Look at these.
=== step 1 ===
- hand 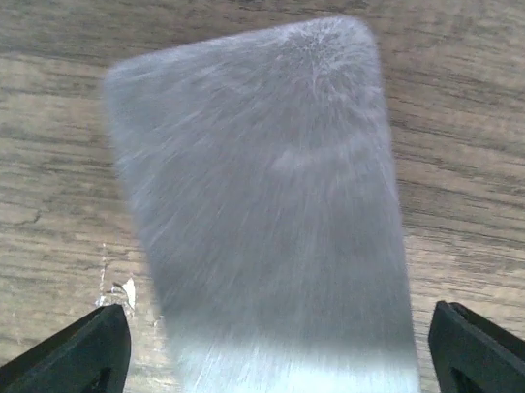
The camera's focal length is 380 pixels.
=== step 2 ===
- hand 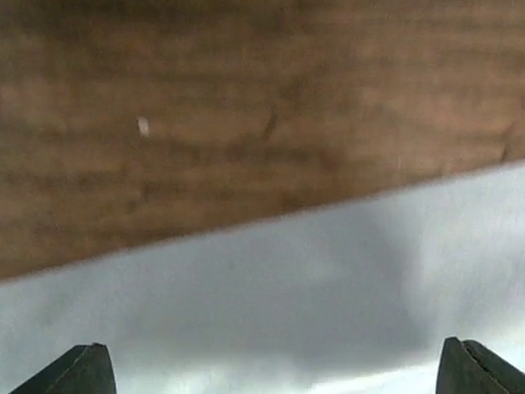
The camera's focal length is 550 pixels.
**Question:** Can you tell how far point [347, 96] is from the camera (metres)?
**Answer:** Around 0.097 m.

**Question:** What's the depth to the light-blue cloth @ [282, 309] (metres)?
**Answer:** I'd say 0.106 m.

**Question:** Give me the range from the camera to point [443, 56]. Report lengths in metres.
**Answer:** 0.097 m.

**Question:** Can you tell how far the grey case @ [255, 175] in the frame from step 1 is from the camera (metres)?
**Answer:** Depth: 0.124 m.

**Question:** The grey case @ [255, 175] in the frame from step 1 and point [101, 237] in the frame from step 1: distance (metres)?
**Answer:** Estimated: 0.059 m.

